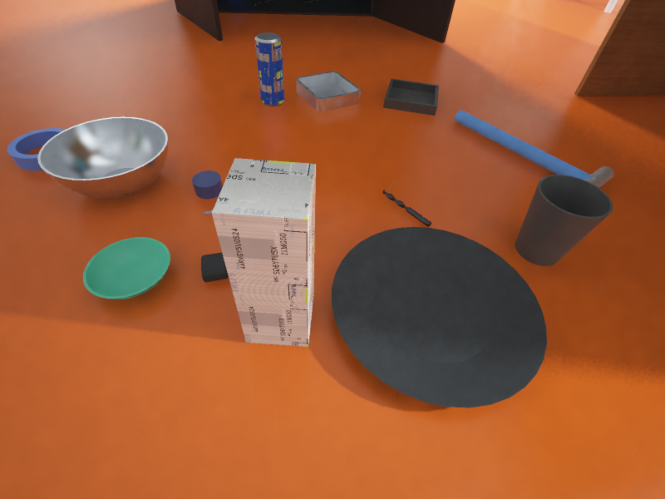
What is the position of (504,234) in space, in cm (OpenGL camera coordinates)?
(26.4, 2.2, -55.0)

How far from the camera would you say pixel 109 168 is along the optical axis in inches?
23.85

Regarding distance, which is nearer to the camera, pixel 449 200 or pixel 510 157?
pixel 449 200

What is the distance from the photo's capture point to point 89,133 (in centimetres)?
59.0

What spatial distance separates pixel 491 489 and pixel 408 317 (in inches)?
7.19

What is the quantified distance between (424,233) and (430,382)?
0.220m

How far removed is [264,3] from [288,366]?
4.679ft

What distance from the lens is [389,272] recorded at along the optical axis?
1.583ft

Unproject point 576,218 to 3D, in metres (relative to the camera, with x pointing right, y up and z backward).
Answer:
(0.293, 0.037, -0.428)

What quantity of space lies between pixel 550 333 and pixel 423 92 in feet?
2.171

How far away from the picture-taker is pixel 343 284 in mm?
448

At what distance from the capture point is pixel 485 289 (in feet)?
1.536

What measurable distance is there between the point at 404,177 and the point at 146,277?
1.448ft

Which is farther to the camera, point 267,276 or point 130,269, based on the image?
point 130,269

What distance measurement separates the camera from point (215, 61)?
0.956 meters

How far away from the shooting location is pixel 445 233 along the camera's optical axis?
1.693ft

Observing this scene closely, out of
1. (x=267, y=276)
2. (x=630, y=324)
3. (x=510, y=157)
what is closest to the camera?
(x=267, y=276)

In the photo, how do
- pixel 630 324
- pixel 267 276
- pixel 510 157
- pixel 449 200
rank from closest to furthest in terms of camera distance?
pixel 267 276 → pixel 630 324 → pixel 449 200 → pixel 510 157

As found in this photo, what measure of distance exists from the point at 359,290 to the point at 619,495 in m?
0.311

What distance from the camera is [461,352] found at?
1.336 feet

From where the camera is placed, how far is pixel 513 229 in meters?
0.560

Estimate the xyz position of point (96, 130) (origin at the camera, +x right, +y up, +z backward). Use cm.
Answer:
(-39.3, 19.8, -59.5)
